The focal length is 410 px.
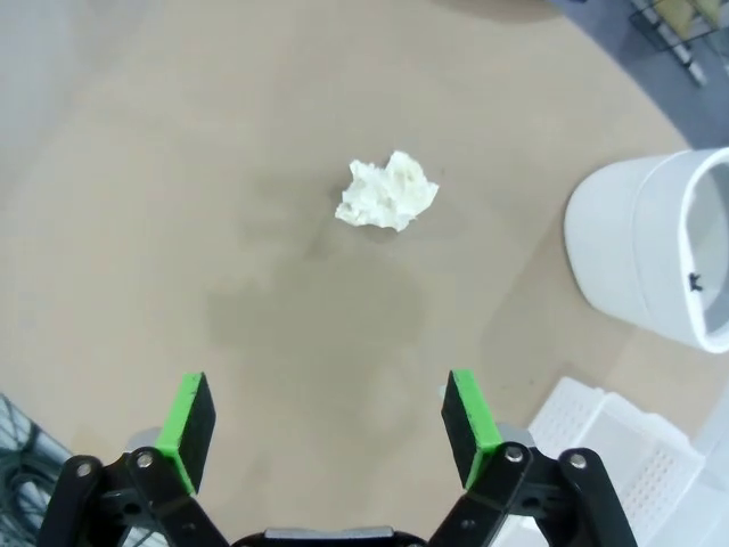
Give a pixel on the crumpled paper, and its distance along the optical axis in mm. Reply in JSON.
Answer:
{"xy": [387, 192], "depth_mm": 280}

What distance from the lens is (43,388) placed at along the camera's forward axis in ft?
0.953

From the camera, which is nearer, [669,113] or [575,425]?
[575,425]

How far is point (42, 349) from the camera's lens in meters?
0.286

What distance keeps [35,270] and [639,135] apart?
0.560 metres

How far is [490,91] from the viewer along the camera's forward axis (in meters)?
0.296

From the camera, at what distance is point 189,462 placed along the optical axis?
0.338 ft

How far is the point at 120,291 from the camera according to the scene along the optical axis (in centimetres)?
28.8

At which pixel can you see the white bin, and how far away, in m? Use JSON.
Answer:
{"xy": [639, 261], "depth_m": 0.230}

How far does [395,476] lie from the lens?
0.335 m

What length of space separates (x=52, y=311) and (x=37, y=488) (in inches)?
15.37

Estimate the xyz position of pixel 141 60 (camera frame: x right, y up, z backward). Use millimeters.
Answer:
(-178, 177, -263)

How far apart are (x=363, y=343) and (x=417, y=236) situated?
9.0 centimetres

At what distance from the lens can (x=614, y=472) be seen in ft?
1.189

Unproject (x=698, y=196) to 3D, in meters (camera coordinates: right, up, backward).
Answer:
(0.267, 0.070, -0.250)

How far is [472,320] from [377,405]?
101mm

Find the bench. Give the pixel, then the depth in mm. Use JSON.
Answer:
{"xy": [149, 149], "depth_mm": 276}

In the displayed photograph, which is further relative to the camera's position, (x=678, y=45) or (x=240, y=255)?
(x=678, y=45)

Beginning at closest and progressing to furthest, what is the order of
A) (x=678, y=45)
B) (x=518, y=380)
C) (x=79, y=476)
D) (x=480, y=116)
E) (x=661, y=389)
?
(x=79, y=476), (x=480, y=116), (x=518, y=380), (x=661, y=389), (x=678, y=45)

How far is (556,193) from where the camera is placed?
0.314 meters
